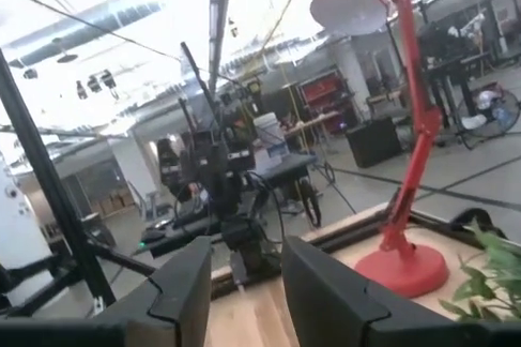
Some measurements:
Question: my fingertips and the plant @ (499, 299): how far apart?
[1] 36.8 centimetres
[2] 79.7 centimetres
[3] 17.0 centimetres
Answer: 1

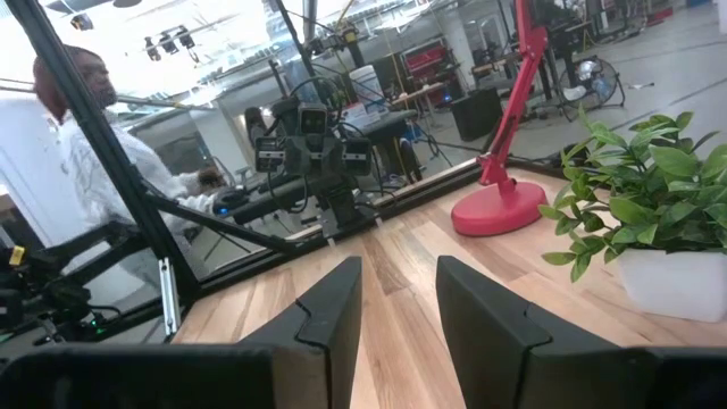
Question: my fingertips and the plant @ (667, 202): how far apart?
[1] 39.3 centimetres
[2] 23.7 centimetres
Answer: 2

